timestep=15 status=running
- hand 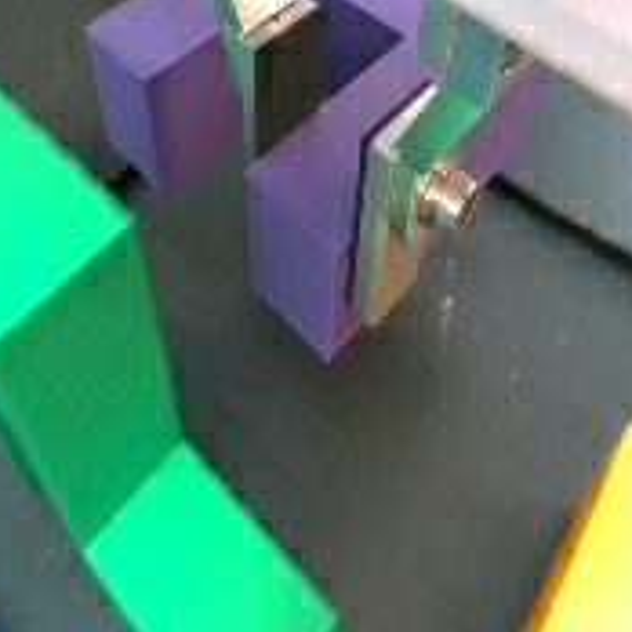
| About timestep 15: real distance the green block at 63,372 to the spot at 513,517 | 14 cm |
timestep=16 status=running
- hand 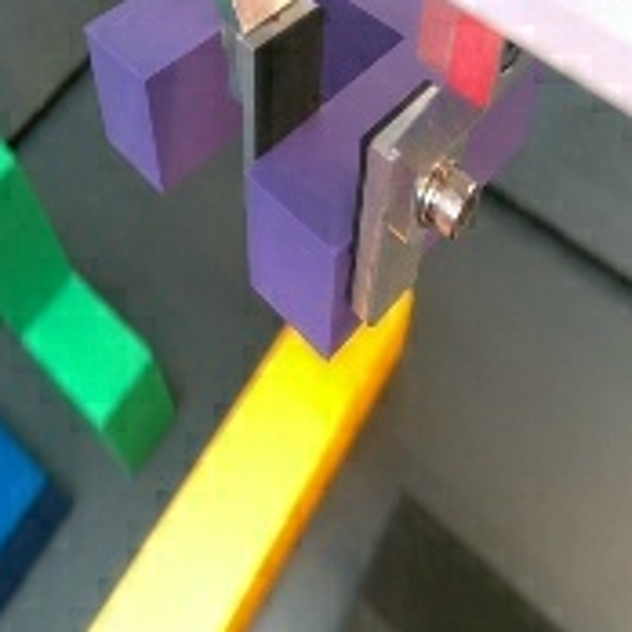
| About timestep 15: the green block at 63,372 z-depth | 10 cm |
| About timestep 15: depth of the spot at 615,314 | 23 cm |
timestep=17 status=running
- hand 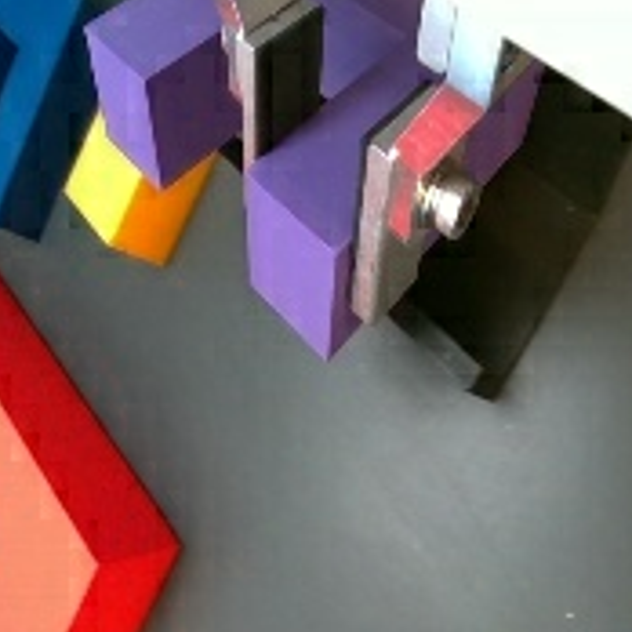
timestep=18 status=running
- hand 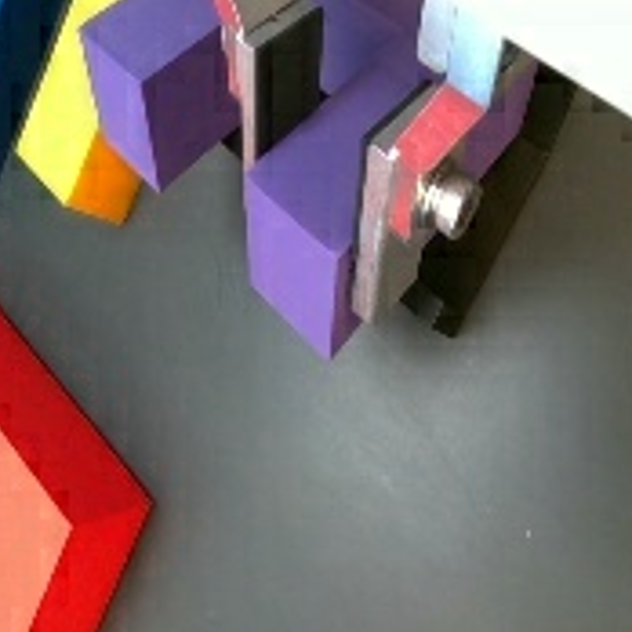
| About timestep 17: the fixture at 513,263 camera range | 20 cm |
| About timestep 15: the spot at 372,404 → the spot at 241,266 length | 7 cm |
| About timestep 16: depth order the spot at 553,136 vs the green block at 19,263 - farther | The spot at 553,136 |
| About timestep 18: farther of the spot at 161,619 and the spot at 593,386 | The spot at 161,619 |
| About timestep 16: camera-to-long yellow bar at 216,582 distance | 20 cm |
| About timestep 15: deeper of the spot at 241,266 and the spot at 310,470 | The spot at 241,266 |
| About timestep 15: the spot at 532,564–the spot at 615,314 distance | 9 cm |
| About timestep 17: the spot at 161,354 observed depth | 27 cm |
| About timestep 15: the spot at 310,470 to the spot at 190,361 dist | 6 cm |
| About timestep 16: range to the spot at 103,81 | 19 cm |
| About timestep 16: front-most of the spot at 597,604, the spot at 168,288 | The spot at 597,604 |
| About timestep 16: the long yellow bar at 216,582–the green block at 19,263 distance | 12 cm |
